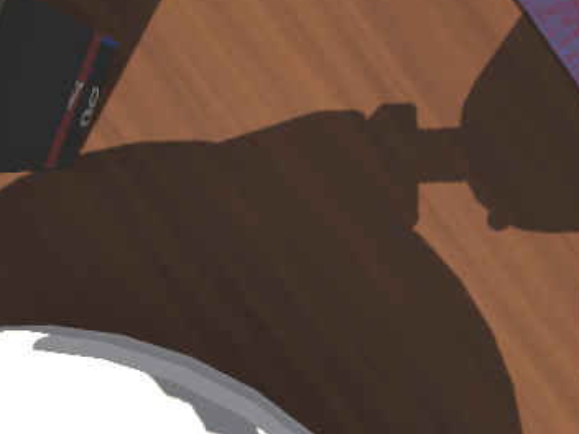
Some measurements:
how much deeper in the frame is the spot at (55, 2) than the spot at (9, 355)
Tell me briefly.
About 2.5 cm further away.
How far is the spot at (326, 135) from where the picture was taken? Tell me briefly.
It's about 18.4 cm away.
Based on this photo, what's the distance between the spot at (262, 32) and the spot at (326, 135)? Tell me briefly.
Just about 2.8 cm.
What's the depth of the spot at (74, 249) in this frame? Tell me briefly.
It's about 18.9 cm away.
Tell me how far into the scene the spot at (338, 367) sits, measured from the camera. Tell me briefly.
Roughly 18.9 cm from the viewpoint.
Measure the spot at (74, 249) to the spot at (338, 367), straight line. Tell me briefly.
Around 6.9 cm.
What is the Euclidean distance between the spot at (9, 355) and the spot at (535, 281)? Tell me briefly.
Around 11.8 cm, point to point.
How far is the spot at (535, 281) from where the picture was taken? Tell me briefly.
It's about 18.5 cm away.
